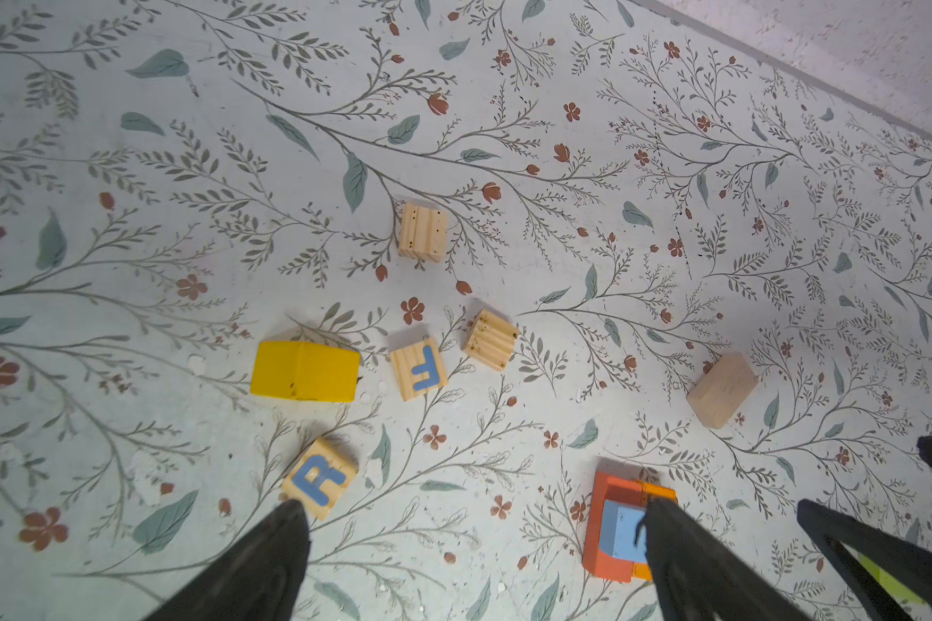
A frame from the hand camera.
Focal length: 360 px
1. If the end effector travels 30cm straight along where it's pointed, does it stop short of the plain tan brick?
no
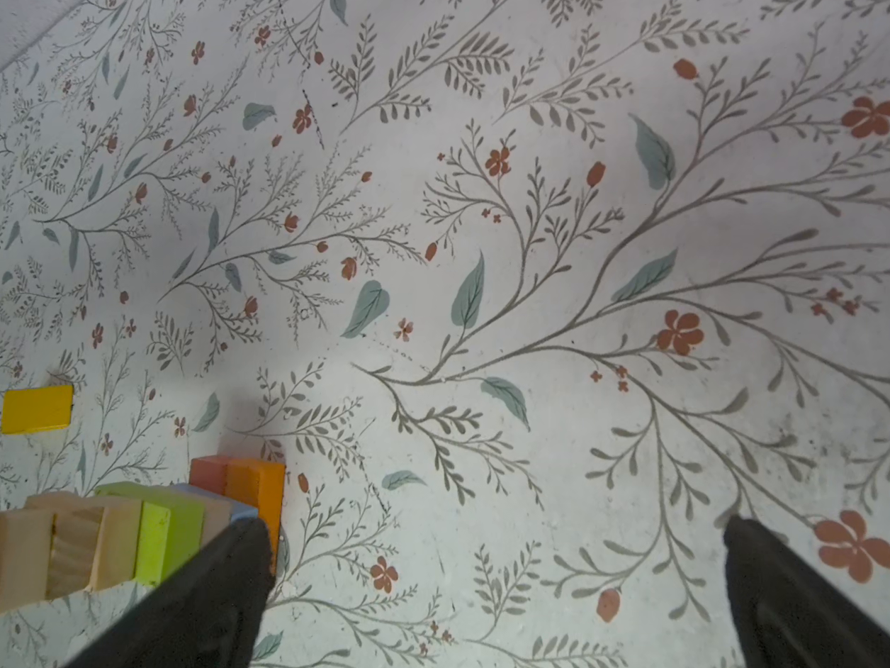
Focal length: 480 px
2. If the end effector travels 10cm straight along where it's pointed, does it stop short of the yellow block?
yes
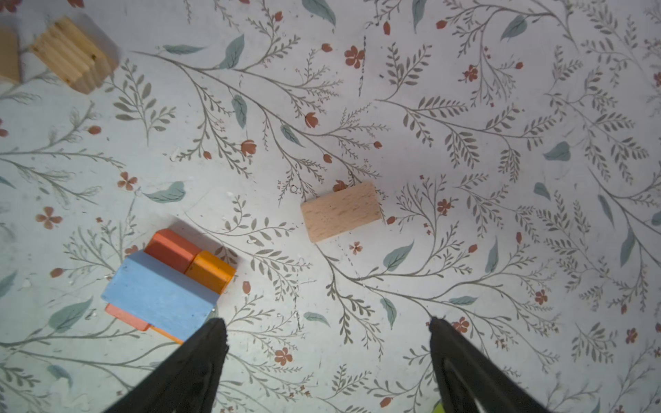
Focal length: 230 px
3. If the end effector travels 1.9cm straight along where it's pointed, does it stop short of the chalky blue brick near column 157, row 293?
yes
